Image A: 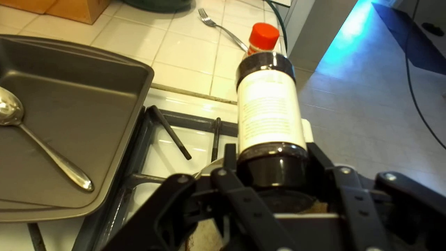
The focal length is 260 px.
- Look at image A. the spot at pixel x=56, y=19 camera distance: 0.49 m
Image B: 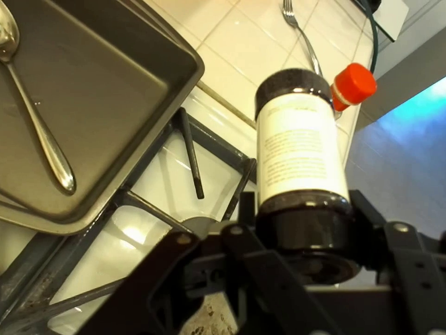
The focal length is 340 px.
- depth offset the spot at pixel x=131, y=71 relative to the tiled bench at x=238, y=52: -0.12 m
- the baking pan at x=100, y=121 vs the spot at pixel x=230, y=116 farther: The spot at pixel x=230, y=116
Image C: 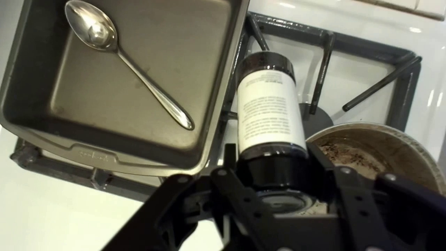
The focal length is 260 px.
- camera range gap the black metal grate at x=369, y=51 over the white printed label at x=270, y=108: 0.17 m
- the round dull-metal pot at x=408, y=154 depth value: 0.25 m
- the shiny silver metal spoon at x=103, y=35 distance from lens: 0.29 m
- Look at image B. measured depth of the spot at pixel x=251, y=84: 0.47 m
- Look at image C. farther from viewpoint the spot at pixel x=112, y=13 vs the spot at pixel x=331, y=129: The spot at pixel x=112, y=13
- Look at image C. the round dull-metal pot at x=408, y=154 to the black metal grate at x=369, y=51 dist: 0.14 m
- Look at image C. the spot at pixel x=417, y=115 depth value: 0.31 m
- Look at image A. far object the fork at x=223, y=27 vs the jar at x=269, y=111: The fork
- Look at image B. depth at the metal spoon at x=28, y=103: 0.30 m
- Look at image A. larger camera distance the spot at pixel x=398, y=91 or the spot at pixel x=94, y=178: The spot at pixel x=398, y=91
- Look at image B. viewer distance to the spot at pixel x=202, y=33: 0.47 m
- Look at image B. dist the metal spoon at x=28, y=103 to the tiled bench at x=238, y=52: 0.29 m
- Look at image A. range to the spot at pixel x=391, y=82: 2.47 m
